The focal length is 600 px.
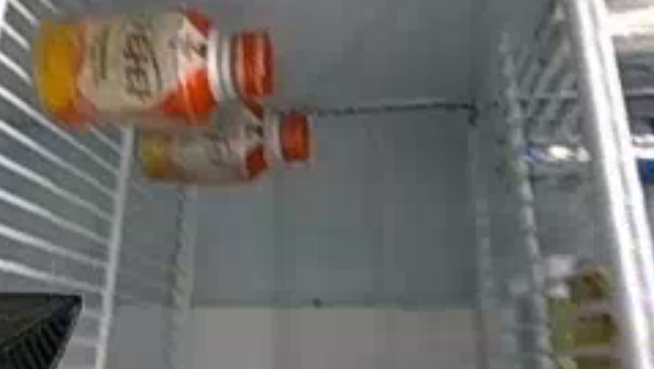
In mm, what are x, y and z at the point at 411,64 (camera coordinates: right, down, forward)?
(71, -103, 503)

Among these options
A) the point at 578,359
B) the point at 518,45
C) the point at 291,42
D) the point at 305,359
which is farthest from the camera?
the point at 305,359

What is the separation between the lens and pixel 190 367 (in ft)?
1.823

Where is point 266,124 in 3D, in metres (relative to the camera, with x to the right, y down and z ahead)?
(-0.046, -0.046, 0.443)

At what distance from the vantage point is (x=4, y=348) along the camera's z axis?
0.425ft

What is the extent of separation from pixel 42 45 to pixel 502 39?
0.314m

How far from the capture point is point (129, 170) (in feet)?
1.422

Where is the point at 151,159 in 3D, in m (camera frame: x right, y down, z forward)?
(-0.133, -0.019, 0.443)

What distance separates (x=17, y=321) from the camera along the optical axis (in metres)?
0.142

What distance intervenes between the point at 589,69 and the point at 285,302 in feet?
1.298

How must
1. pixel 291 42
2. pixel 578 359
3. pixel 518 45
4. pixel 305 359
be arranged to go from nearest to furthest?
pixel 578 359, pixel 518 45, pixel 291 42, pixel 305 359

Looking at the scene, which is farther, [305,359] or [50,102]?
[305,359]

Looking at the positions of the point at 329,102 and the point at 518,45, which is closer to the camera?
the point at 518,45

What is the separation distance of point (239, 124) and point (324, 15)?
10.2cm

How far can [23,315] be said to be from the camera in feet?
0.474

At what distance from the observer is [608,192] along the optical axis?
22.4 centimetres

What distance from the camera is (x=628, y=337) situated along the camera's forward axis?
21.3 centimetres

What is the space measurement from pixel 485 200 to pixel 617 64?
10.23 inches

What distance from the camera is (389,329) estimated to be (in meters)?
0.546

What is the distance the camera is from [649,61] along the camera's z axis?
297 millimetres

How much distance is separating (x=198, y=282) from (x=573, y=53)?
0.435 m

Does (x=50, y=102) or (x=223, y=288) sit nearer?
(x=50, y=102)

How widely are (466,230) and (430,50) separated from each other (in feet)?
0.584
